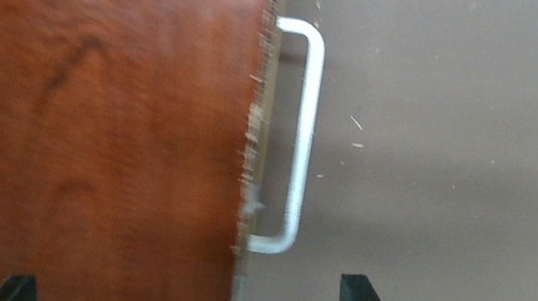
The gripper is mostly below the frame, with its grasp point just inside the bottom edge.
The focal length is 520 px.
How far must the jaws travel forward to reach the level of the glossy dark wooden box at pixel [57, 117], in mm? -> Around 152 millimetres.
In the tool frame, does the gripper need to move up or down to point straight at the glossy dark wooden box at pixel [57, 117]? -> Up.
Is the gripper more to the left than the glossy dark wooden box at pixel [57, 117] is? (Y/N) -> N.
